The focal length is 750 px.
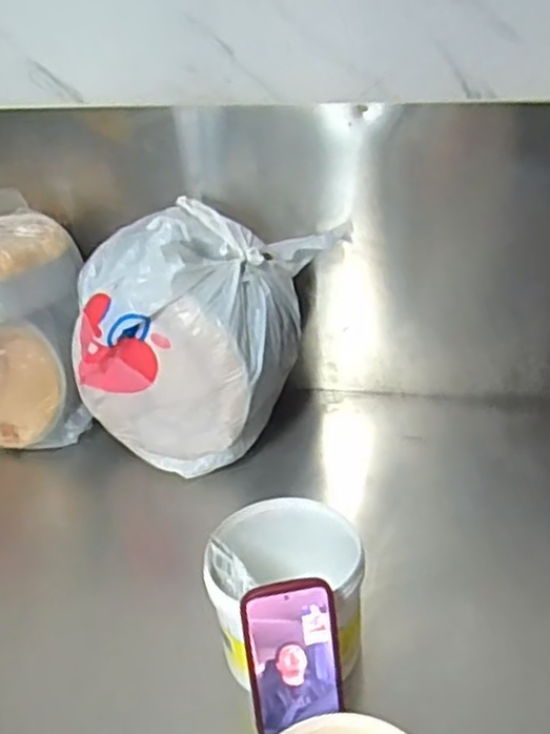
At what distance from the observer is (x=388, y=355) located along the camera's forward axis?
1.196 metres

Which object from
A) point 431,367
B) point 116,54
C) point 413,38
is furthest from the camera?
point 431,367

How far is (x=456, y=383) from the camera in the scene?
115.9 centimetres

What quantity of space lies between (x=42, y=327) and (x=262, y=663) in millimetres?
581

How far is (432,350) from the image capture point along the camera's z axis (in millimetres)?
1169

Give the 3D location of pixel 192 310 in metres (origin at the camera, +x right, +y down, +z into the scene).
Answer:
(-0.104, -0.071, 0.945)

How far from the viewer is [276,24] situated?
0.932m

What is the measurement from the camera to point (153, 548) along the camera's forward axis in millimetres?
1121

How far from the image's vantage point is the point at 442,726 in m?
0.767

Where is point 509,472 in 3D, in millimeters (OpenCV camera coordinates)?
(311, 140, 982)

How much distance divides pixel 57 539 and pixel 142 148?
0.617 metres

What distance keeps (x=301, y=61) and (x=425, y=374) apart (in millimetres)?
510

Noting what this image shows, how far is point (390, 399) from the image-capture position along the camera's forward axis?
1161 millimetres

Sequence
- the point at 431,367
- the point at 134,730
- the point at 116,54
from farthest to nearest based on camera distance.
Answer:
the point at 431,367 → the point at 116,54 → the point at 134,730

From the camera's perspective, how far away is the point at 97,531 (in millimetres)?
1160

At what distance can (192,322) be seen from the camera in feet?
3.103

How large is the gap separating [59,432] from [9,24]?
56.6cm

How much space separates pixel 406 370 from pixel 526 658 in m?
0.492

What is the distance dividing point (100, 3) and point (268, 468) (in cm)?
73.6

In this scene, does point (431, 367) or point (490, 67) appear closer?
point (490, 67)

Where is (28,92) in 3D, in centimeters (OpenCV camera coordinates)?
(-34.1, -38.2, 103.6)

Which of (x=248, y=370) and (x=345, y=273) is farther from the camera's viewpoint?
(x=345, y=273)

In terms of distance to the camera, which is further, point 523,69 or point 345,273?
point 345,273
